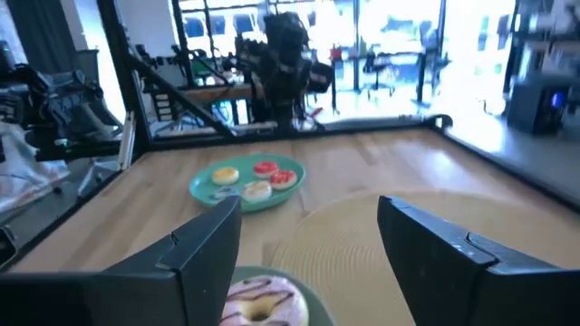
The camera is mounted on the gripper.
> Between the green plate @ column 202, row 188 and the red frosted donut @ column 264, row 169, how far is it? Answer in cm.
The red frosted donut @ column 264, row 169 and the green plate @ column 202, row 188 are 11.1cm apart.
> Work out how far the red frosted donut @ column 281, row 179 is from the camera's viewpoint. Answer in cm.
The red frosted donut @ column 281, row 179 appears at a camera distance of 50.0cm.
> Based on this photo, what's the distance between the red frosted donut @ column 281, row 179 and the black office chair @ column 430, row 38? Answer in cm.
From the red frosted donut @ column 281, row 179 to the black office chair @ column 430, row 38 it is 386.3cm.
